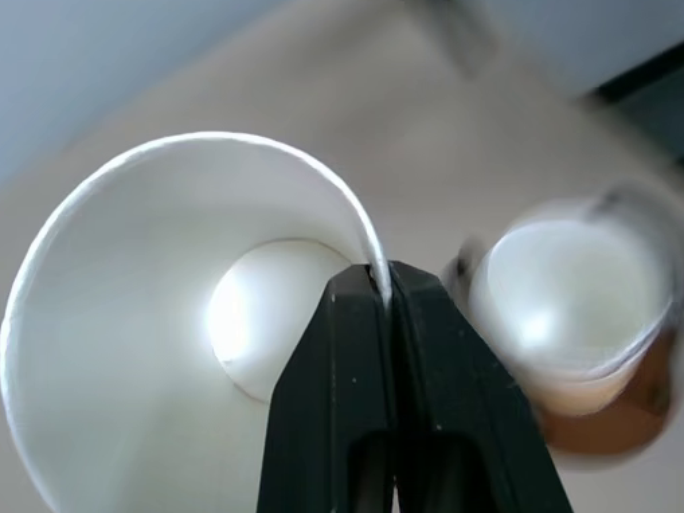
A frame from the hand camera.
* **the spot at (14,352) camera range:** 9.0 cm
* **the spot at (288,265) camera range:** 15.1 cm
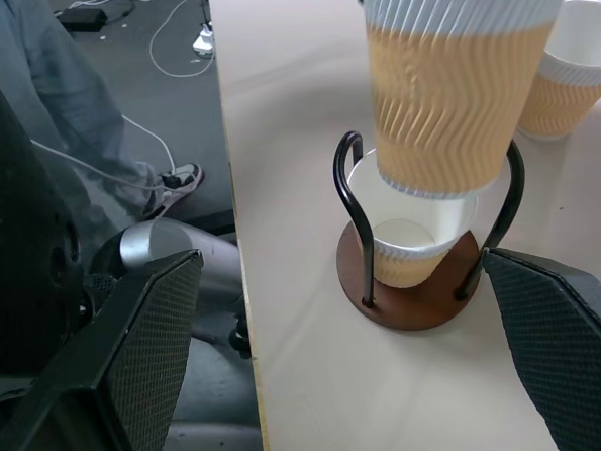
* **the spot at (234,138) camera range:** 37.7 cm
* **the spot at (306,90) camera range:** 39.5 cm
